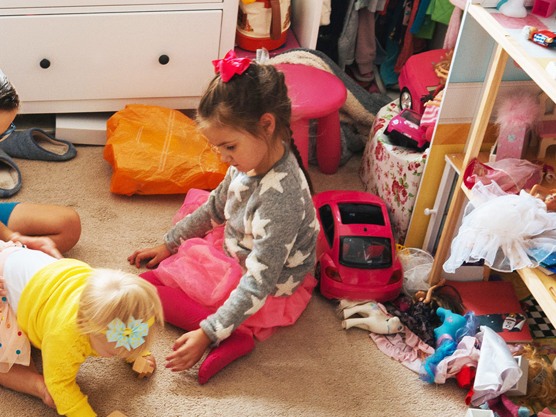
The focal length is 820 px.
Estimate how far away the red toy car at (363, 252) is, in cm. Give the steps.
Endpoints: (358, 191), (358, 300)
Physical span: about 30.4 cm
Apparent span = 300 - 191 = 109 px
Depth = focal length * physical span / apparent span = 820 * 30.4 / 109 = 228.7 cm
